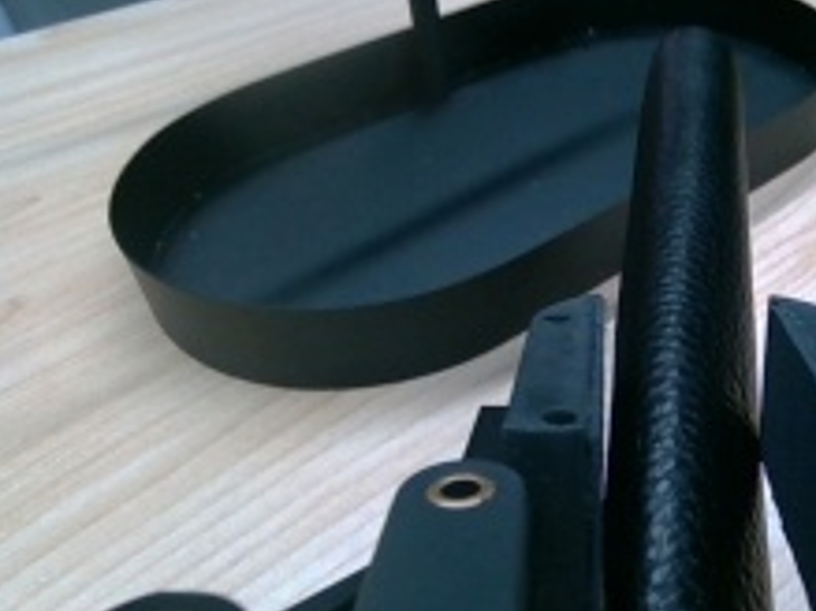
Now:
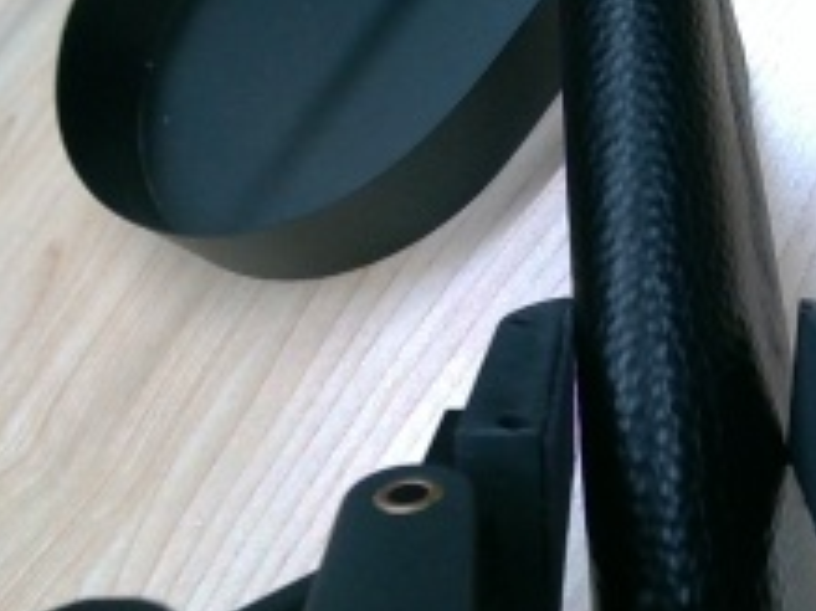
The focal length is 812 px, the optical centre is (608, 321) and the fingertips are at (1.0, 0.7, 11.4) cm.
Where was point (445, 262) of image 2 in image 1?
[418, 404]
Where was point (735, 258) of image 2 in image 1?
[741, 326]
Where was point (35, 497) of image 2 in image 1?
out of view
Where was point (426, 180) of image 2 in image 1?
[429, 326]
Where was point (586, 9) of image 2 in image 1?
[664, 142]
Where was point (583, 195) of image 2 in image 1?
[640, 245]
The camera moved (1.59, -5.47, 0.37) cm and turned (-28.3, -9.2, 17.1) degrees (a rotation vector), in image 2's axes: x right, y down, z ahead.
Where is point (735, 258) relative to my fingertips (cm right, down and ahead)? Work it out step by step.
Match in image 1: (741, 326)
Lens distortion: small
Without the rotation = (741, 326) rotated by (28.3, 9.2, -17.1) degrees = (838, -187)
Disparity in y = -187 − 258 = -445 px
Pixels from centre = -187 − 321 = -508 px
Depth = (focal length × move down − pixels from centre × move ahead) / disparity = (812 × (-5.47) − (-508) × 0.37) / (-445) = (-4441.64 − (-187.96)) / (-445) = -4253.68 / (-445) = 9.6 cm
Right of the camera = (x − centre x) × depth / focal length = (735 − 608) × 9.6 / 812 = 1.5 cm
Down from the camera = (y − centre y) × depth / focal length = (258 − 321) × 9.6 / 812 = -0.7 cm
Offset = (right, down, depth) − fingertips = (1.5, -0.7, 9.6) − (1.0, 0.7, 11.4) = (0.5, -1.4, -1.8) cm
Would the fingertips close on that exact spot? no
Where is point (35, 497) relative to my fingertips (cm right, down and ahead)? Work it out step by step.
Match in image 1: out of view, so can't triangulate
Depth by eye ≈ 23.0 cm
Right of the camera ≈ -16.4 cm
Down from the camera ≈ 5.0 cm
Offset = (right, down, depth) − fingertips = (-16.4, 5.0, 23.0) − (1.0, 0.7, 11.4) = (-17.4, 4.3, 11.6) cm
Would the fingertips close on that exact spot? no
